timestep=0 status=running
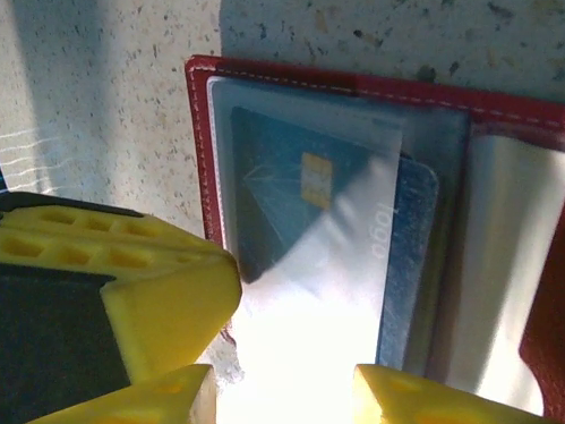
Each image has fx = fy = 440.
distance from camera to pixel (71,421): 66 millimetres
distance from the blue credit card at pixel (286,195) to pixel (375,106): 31 millimetres
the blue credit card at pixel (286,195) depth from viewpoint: 103 millimetres
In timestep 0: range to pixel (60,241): 107 millimetres
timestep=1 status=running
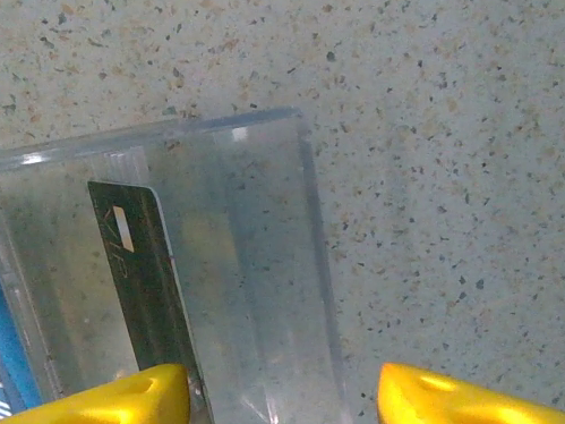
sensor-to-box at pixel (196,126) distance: 145 millimetres
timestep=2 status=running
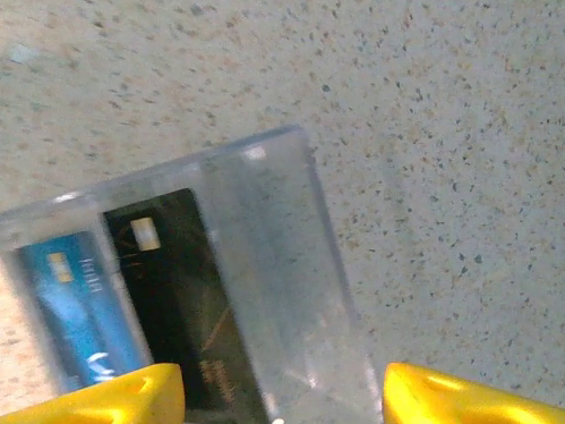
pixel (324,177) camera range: 198 millimetres
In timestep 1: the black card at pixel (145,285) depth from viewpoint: 106 millimetres
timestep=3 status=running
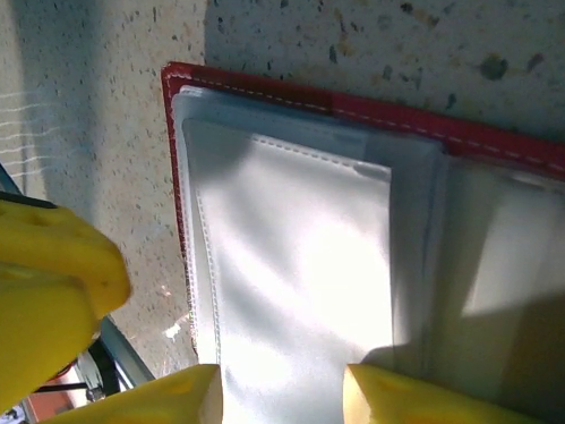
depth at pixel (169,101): 138 millimetres
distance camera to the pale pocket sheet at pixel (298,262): 94 millimetres
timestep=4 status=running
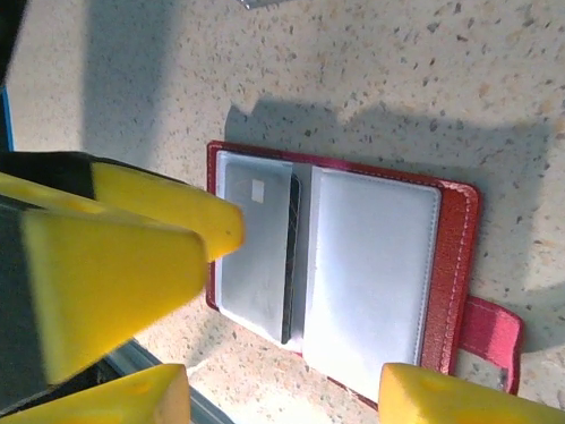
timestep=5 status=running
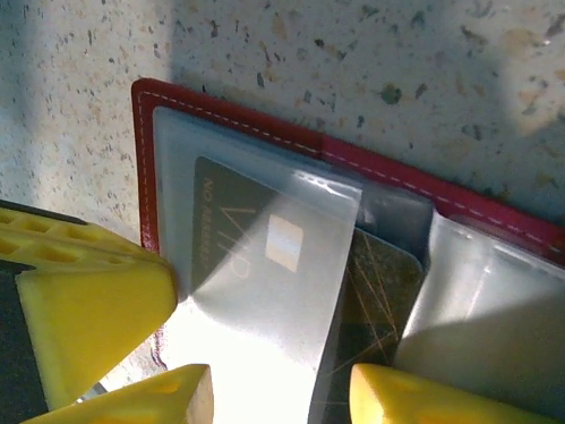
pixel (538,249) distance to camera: 65 millimetres
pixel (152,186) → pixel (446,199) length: 89 millimetres
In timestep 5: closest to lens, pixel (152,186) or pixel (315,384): pixel (315,384)
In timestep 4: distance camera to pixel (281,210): 211 millimetres
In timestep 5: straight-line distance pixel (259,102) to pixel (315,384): 67 millimetres
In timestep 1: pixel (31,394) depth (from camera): 106 millimetres
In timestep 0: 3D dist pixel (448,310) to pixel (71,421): 69 millimetres
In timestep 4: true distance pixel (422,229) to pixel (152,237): 104 millimetres
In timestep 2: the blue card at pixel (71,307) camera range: 157 millimetres
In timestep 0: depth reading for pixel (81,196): 286 millimetres
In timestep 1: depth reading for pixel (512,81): 169 millimetres
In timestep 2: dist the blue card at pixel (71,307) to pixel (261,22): 136 millimetres
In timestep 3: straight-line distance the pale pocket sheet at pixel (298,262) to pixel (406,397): 34 millimetres
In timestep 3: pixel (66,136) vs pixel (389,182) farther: pixel (66,136)
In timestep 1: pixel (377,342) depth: 177 millimetres
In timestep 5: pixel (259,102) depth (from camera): 97 millimetres
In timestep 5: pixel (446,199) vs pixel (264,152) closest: pixel (446,199)
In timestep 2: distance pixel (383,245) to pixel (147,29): 137 millimetres
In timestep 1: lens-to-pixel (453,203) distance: 173 millimetres
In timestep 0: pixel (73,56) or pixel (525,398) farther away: pixel (73,56)
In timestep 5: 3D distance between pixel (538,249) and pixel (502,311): 11 millimetres
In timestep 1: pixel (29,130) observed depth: 134 millimetres
